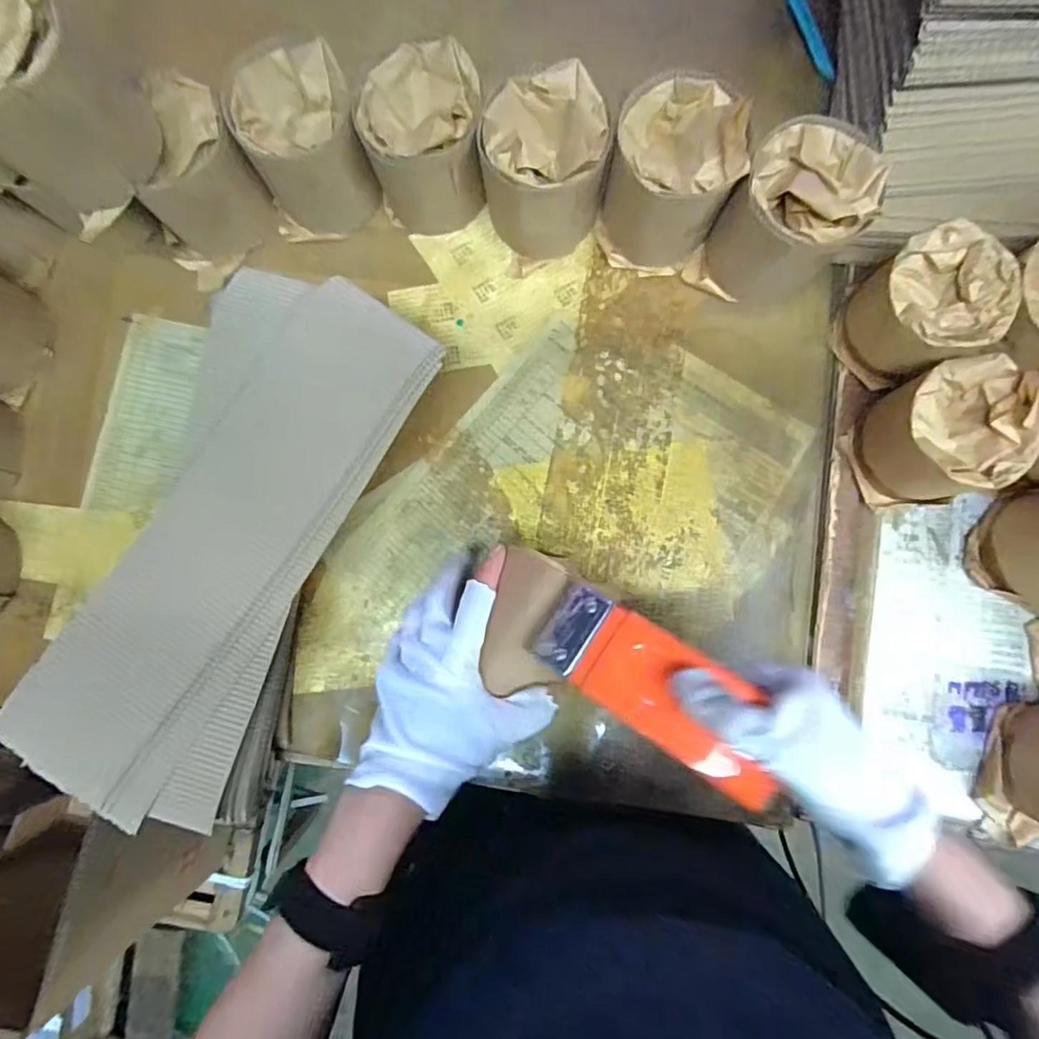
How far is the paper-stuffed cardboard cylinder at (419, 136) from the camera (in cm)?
46.0
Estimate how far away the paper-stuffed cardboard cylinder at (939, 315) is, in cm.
44.9
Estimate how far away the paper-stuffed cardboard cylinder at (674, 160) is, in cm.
45.0
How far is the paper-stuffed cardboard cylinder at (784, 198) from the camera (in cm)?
44.6
